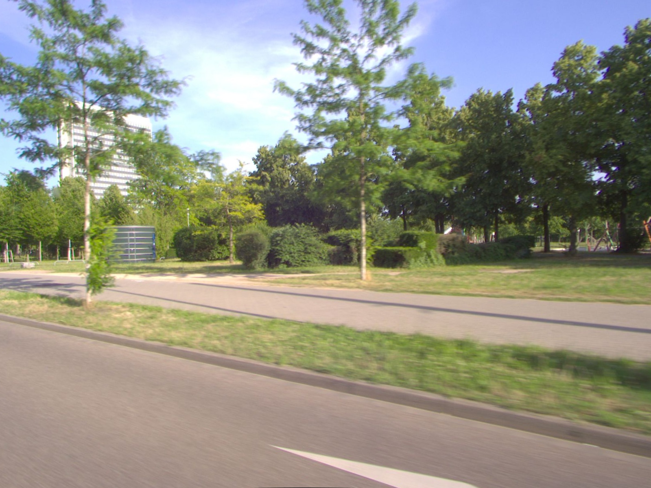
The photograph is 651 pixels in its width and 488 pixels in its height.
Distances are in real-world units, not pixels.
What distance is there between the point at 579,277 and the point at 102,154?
14489mm

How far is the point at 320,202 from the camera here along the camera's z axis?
15.2m

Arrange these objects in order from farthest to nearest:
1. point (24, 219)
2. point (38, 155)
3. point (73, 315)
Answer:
point (24, 219)
point (38, 155)
point (73, 315)

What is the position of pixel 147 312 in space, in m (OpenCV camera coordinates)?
(-3.75, 1.39, 8.18)

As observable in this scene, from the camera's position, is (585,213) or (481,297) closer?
(481,297)

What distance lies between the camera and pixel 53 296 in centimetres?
1085

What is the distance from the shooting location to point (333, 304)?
8.84 metres

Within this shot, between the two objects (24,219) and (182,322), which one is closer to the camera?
(182,322)

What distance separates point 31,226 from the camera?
4049 cm

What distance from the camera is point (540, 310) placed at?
305 inches

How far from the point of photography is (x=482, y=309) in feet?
26.2

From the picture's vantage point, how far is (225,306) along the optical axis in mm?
8912

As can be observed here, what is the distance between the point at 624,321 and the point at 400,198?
82.2 ft

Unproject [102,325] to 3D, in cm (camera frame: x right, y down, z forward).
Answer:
(-412, 145, 713)

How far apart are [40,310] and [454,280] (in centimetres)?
1141

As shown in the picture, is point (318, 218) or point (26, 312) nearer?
point (26, 312)

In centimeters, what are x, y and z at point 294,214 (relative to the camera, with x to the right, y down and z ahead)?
(-381, -346, 4808)

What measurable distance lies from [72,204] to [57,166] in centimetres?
5143

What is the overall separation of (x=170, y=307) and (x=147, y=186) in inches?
1597

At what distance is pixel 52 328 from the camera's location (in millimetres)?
7403

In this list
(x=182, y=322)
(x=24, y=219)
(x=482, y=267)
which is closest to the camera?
(x=182, y=322)

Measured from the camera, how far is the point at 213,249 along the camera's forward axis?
30.6 m

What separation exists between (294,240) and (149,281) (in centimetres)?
798
